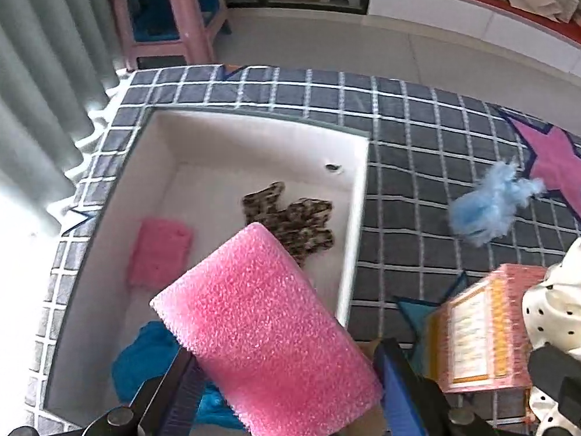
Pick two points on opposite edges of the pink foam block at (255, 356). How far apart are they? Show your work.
Physical size: about 4.0 cm
Edges: (218, 386), (323, 305)
Size in the image = sqrt((323 - 218)^2 + (386 - 305)^2) = 133 px
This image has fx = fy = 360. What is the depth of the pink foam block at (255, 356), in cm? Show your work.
Distance = focal length * physical size / size in the image = 360 * 4.0 / 133 = 10.8 cm
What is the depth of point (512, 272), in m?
0.189
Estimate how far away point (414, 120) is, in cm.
40.6
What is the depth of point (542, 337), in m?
0.108
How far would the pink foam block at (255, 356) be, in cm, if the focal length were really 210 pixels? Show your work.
Distance = focal length * physical size / size in the image = 210 * 4.0 / 133 = 6.3 cm
